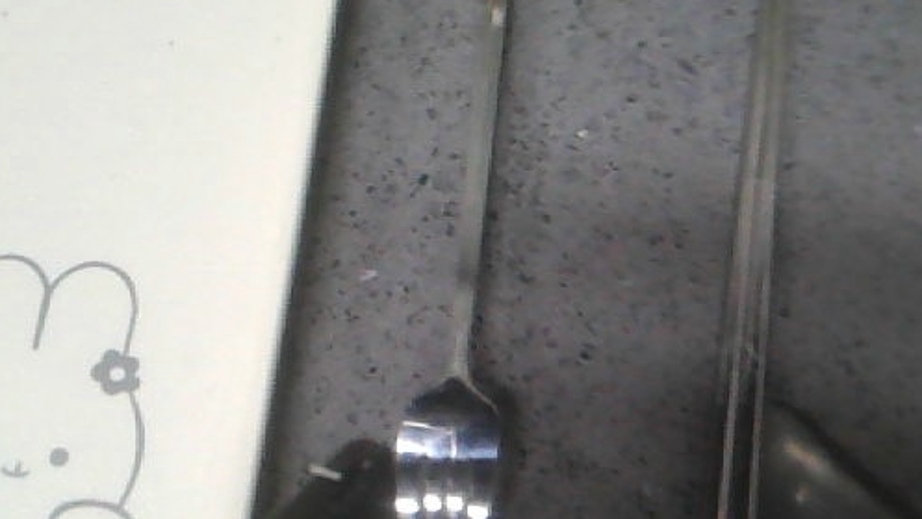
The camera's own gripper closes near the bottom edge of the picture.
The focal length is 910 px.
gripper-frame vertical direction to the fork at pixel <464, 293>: down
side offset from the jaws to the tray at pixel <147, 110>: left by 11.8 centimeters
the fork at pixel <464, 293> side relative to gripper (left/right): left
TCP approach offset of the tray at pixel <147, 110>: 14.9 centimeters
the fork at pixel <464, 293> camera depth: 24.5 centimeters
